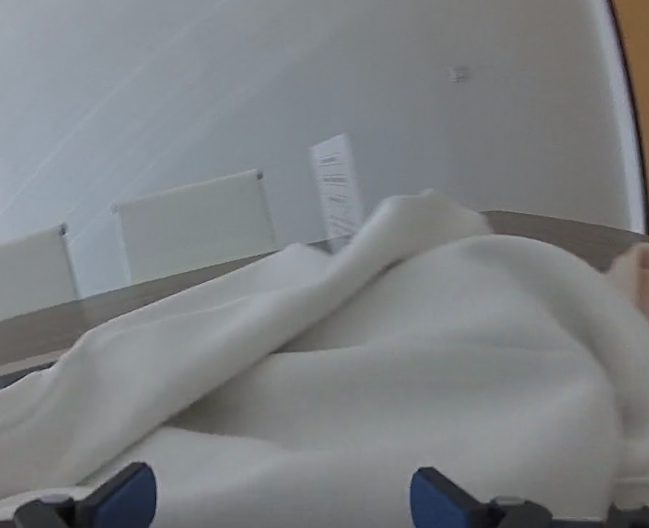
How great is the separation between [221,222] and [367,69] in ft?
5.178

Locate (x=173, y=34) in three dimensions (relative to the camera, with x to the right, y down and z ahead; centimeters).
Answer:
(-70.0, -113.5, 242.7)

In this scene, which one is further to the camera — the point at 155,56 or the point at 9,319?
the point at 155,56

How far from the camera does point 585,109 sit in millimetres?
2830

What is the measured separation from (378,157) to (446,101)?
1.585ft

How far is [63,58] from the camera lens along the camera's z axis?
7.696 ft

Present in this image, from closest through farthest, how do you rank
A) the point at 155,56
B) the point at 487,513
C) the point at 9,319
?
the point at 487,513, the point at 9,319, the point at 155,56

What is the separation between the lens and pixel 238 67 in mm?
2502

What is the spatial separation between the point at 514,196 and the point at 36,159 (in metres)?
2.432

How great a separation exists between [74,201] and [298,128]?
112.4cm

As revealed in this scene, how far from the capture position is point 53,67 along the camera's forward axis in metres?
2.344

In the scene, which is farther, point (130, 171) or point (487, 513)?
point (130, 171)

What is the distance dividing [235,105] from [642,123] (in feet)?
7.270

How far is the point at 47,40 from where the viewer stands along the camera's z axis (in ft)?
7.613

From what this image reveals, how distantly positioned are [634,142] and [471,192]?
111.0cm

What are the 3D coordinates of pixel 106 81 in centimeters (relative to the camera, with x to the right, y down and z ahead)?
(-102.1, -91.1, 240.1)

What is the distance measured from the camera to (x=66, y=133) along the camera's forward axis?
2397 mm

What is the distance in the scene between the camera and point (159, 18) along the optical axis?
7.891 ft

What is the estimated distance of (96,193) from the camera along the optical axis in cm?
245.5

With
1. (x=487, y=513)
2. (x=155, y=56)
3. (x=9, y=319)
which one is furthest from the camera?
(x=155, y=56)

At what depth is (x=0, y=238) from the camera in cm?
239.3

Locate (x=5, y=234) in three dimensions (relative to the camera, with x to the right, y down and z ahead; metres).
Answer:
(-1.567, -0.197, 2.396)

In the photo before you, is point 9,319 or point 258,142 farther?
point 258,142
